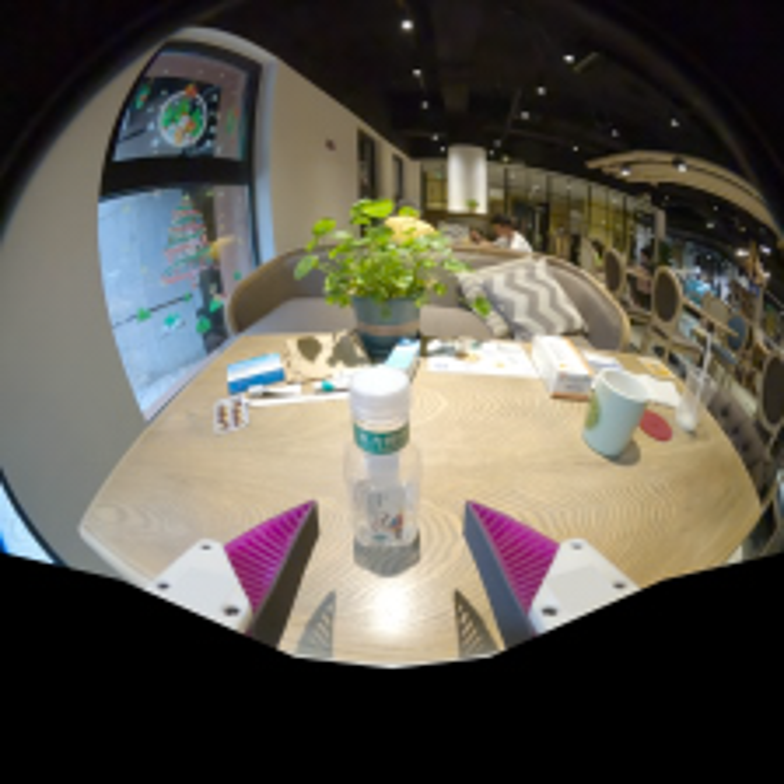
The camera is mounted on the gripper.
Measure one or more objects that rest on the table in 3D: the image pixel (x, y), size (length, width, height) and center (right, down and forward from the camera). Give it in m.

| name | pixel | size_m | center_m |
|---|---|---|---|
| clear plastic bottle | [379, 463] | [0.055, 0.039, 0.161] | [-0.008, 0.067, 0.226] |

